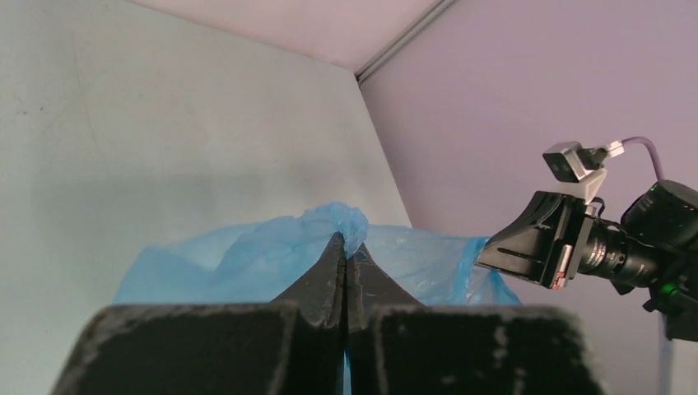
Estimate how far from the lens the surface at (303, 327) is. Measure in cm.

4.0 cm.

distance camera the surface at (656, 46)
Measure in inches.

25.1 in.

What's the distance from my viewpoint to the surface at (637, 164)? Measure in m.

0.670 m.

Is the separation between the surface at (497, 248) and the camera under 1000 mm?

Yes.

